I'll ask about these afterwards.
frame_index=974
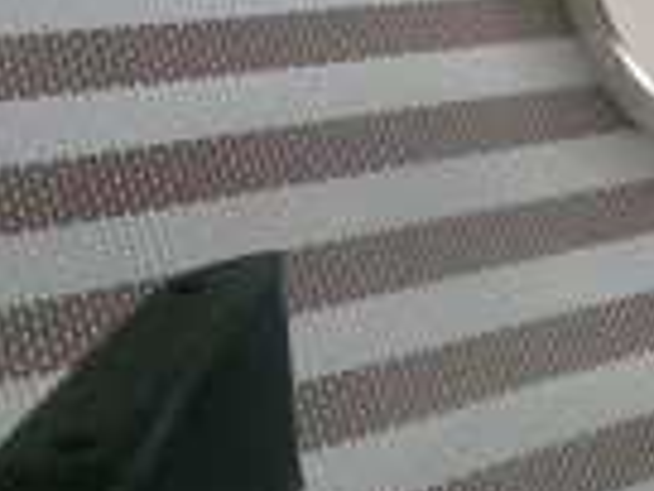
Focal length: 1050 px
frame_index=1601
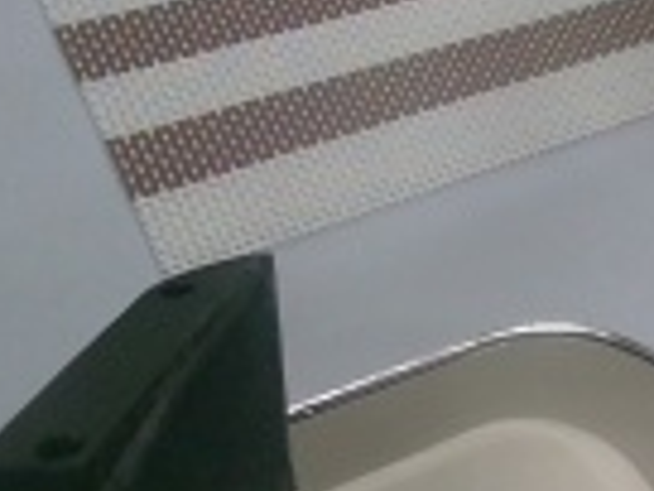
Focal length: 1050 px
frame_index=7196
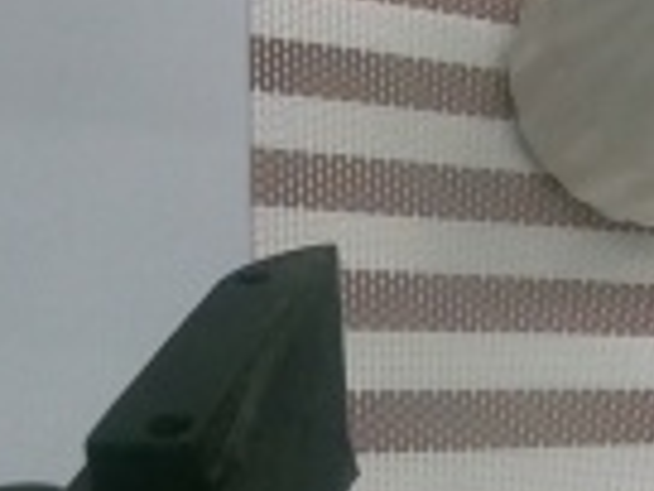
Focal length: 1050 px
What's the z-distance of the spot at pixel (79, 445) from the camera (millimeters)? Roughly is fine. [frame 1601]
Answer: around 70 mm
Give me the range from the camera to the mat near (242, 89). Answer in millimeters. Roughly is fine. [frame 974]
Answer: around 191 mm
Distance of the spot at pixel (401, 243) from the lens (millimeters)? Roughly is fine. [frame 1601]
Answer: around 173 mm
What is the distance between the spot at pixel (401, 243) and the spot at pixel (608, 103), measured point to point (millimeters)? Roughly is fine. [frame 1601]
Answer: around 51 mm
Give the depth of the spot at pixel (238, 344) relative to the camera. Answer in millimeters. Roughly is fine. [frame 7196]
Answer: around 84 mm
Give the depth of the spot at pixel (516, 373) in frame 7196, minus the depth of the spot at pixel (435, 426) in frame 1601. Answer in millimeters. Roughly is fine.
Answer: 52 mm
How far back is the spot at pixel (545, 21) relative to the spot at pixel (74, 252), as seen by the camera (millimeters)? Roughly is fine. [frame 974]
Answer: around 39 mm
